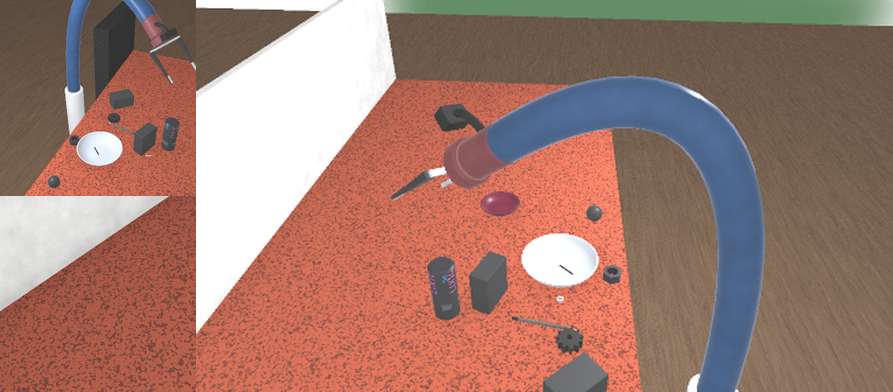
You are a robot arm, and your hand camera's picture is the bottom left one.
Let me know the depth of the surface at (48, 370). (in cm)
It's 54.9 cm away.
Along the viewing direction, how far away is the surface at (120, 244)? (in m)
It's about 0.714 m away.
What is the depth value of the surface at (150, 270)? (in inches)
I'd say 25.3 in.
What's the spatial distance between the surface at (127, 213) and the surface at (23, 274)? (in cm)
approx 25.7 cm
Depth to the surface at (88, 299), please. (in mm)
633 mm.
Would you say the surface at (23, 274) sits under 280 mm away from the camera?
No
